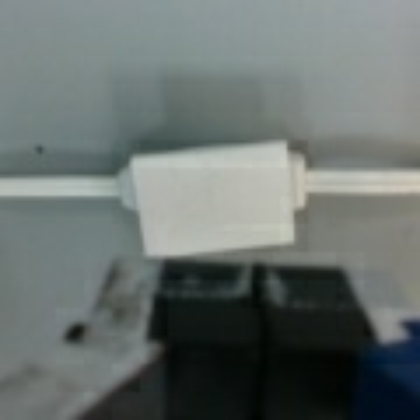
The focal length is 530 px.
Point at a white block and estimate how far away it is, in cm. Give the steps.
Position in the image: (229, 197)
Edge pixels: (138, 207), (291, 191)
Span in the image = sqrt((291 - 138)^2 + (207 - 191)^2) = 154 px
Actual span ≈ 4.3 cm
Distance = focal length * actual span / span in the image = 530 * 4.3 / 154 = 14.8 cm
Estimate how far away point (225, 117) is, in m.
0.17
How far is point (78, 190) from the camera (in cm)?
17.3
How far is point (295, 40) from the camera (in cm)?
15.6
